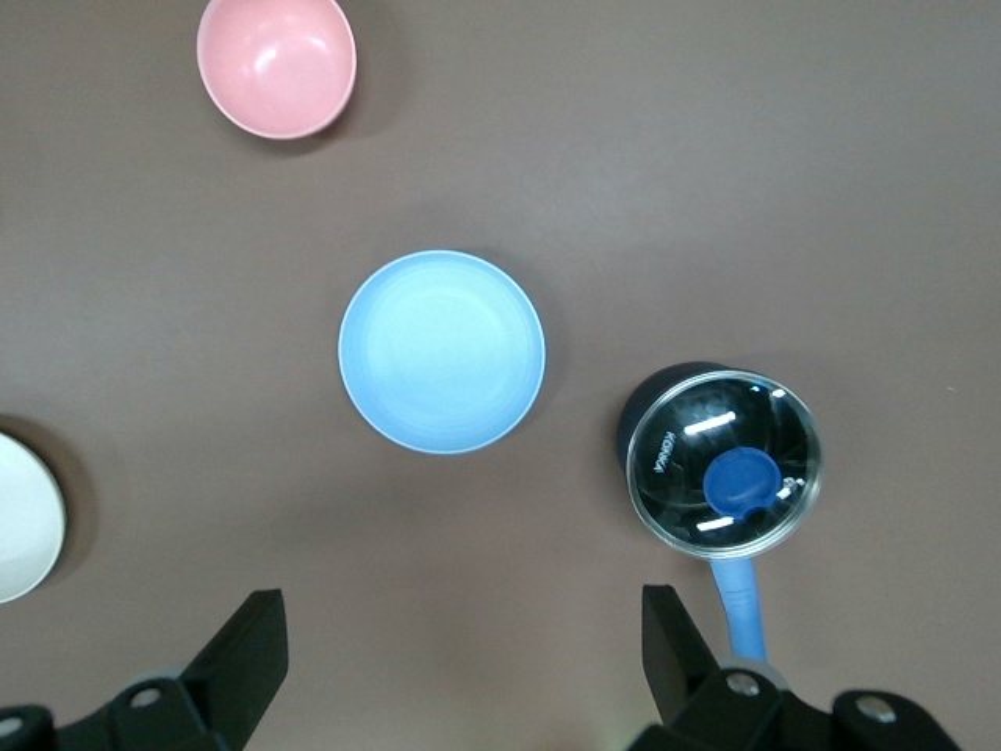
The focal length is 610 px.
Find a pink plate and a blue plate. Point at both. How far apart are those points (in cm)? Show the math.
Pink plate: pixel (276, 58), depth ≈ 55.3 cm
Blue plate: pixel (443, 344), depth ≈ 60.1 cm
Offset across the image ≈ 30.2 cm
Depth offset = 60.1 − 55.3 = 4.8 cm
Distance = √(offset across the image² + depth offset²) = √(30.2² + 4.8²) = 30.6 cm
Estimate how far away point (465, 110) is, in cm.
56.6
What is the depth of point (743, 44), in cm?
54.8
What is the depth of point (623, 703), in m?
0.653
